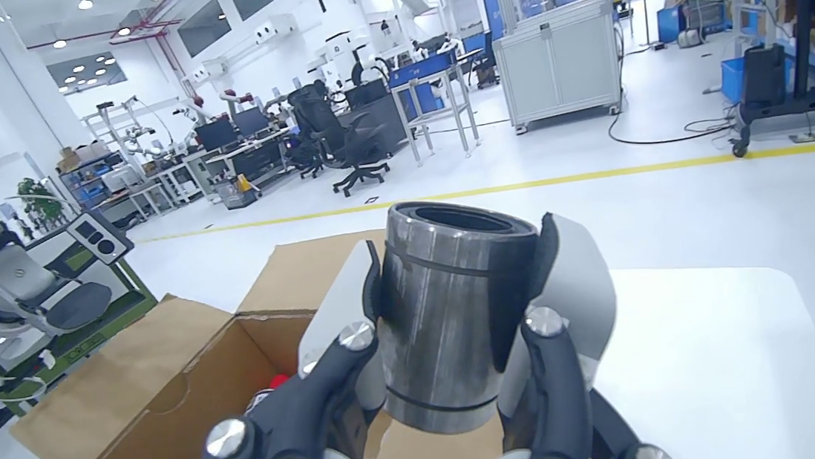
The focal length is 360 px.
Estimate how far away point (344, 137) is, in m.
3.816
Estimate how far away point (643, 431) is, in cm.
33.3
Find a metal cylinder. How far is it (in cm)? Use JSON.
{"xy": [457, 267], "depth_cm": 9.5}
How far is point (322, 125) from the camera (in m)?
3.745
